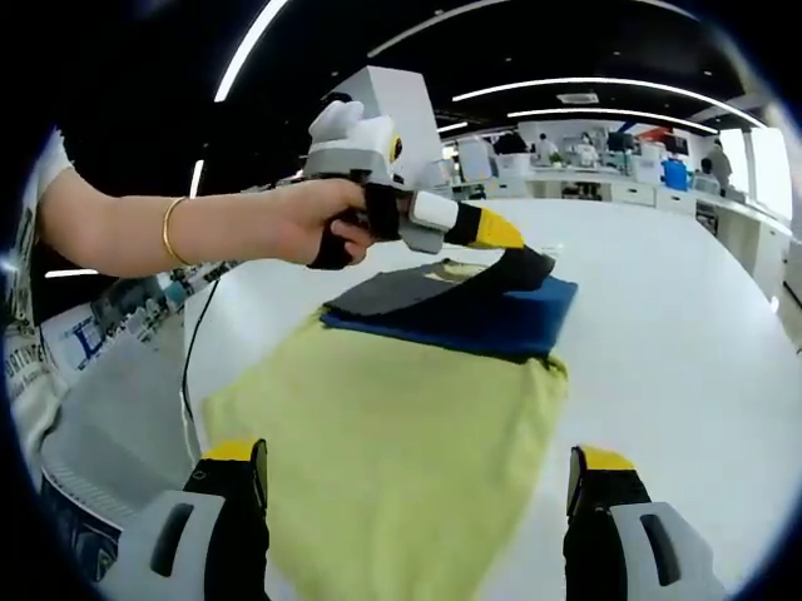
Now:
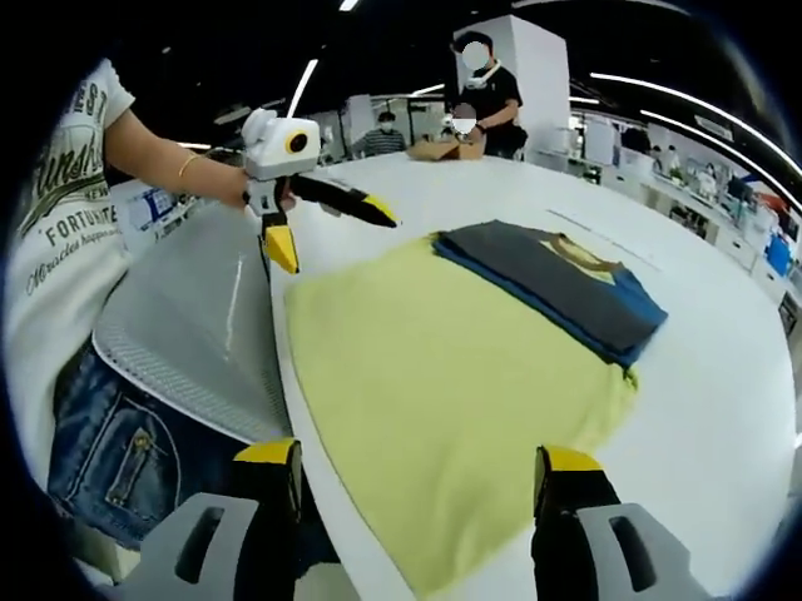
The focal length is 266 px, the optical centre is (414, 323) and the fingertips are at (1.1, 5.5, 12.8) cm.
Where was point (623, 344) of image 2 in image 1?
[534, 336]
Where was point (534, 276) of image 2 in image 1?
[425, 312]
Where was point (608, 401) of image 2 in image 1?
[534, 400]
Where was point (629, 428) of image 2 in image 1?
[569, 414]
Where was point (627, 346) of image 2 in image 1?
[539, 335]
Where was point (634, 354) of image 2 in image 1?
[550, 339]
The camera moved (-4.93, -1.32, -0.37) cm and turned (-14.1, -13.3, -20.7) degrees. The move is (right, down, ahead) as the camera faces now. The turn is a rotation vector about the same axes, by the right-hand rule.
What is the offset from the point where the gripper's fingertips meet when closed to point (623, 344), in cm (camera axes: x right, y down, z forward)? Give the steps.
In image 1: (534, 336)
Lens distortion: too large to triangulate
Depth ≈ 20.6 cm
Right of the camera ≈ 21.0 cm
Down from the camera ≈ 2.2 cm
Offset = (right, down, depth) - fingertips = (21.0, 2.2, 20.6) - (1.1, 5.5, 12.8) = (19.9, -3.3, 7.8) cm
Between the fingers? no
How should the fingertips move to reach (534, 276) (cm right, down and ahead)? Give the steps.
In image 1: (425, 312)
Lens distortion: too large to triangulate
Depth ≈ 30.8 cm
Right of the camera ≈ 15.2 cm
Down from the camera ≈ -6.0 cm
Offset = (right, down, depth) - fingertips = (15.2, -6.0, 30.8) - (1.1, 5.5, 12.8) = (14.1, -11.5, 18.0) cm
Between the fingers? no
